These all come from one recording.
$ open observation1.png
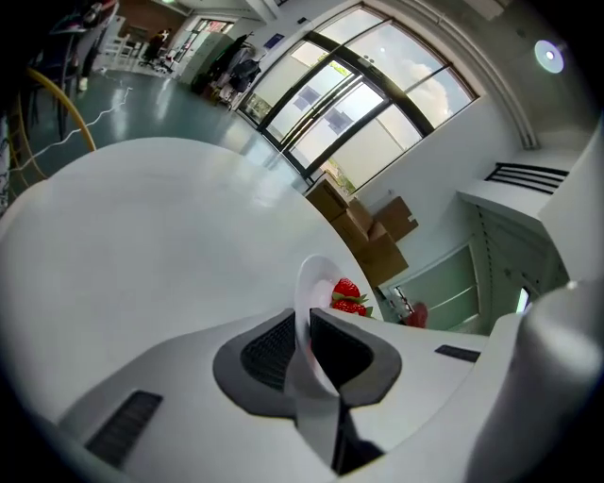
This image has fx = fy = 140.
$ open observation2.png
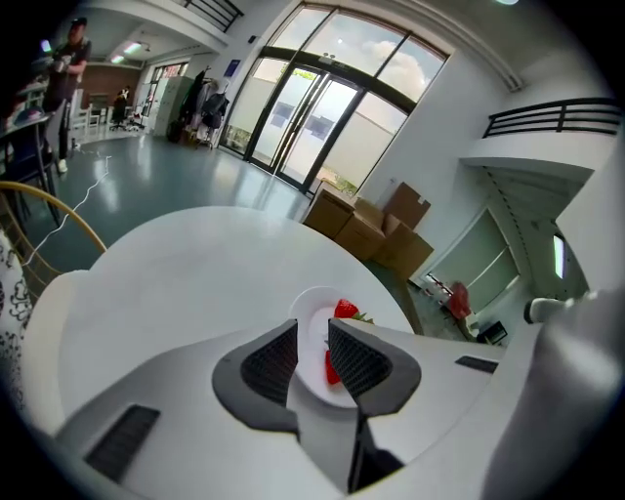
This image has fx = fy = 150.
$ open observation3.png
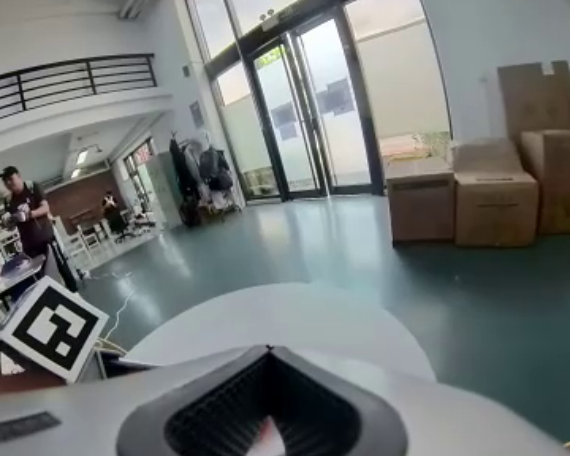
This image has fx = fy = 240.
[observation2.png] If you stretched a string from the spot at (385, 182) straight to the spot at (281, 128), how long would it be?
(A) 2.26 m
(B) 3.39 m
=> (A)
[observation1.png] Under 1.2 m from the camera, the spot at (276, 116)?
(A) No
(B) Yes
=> (A)
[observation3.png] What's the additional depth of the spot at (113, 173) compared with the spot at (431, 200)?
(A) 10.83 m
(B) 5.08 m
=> (B)
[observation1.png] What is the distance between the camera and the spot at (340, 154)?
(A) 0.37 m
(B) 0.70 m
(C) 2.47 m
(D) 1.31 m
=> (C)
